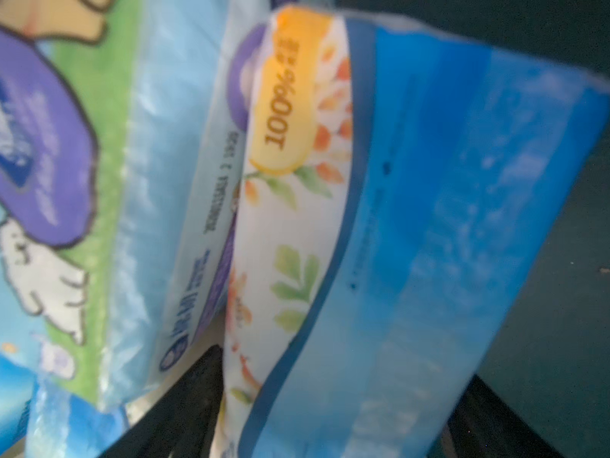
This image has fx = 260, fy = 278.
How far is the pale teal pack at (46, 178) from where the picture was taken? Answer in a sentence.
Measured from the camera, the pale teal pack at (46, 178) is 5.6 cm away.
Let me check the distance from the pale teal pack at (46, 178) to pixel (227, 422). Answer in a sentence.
Pixel (227, 422) lies at a distance from the pale teal pack at (46, 178) of about 7.1 cm.
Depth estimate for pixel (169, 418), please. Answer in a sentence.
Pixel (169, 418) sits 7.0 cm from the camera.
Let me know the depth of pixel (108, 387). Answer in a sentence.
The distance between the lens and pixel (108, 387) is 7.4 cm.
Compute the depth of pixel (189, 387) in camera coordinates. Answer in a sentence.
In camera coordinates, pixel (189, 387) has a depth of 7.8 cm.
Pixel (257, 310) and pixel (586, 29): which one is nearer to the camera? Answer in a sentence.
From the camera's viewpoint, the closer of pixel (257, 310) and pixel (586, 29) is pixel (257, 310).
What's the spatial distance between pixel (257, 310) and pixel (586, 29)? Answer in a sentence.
The straight-line distance between pixel (257, 310) and pixel (586, 29) is 16.3 cm.
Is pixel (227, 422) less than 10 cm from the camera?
yes
